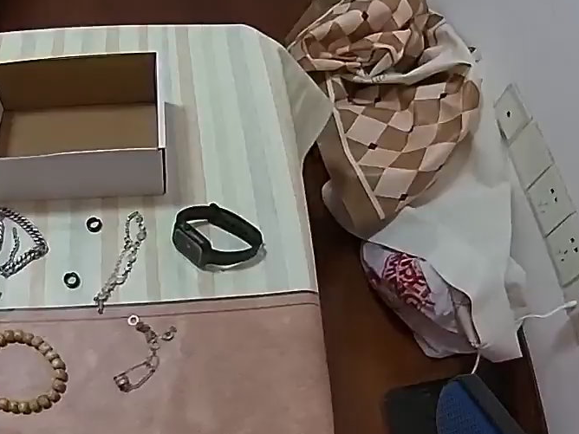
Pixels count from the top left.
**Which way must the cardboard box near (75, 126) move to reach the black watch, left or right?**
right

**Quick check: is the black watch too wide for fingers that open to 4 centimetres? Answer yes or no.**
Yes

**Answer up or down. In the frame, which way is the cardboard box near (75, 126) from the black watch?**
up

